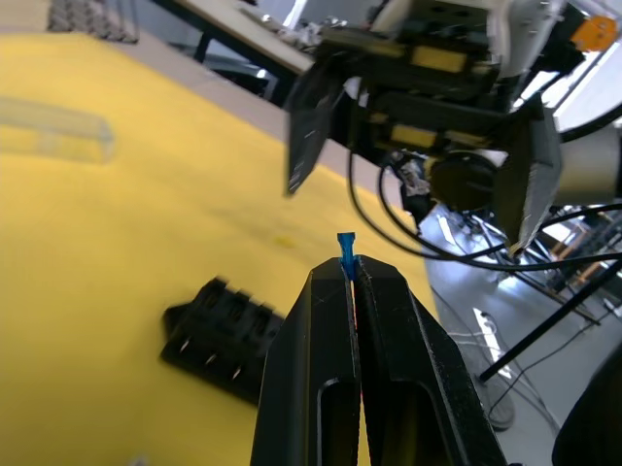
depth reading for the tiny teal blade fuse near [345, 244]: 0.101 m
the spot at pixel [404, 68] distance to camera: 0.156 m
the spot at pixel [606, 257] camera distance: 0.273 m
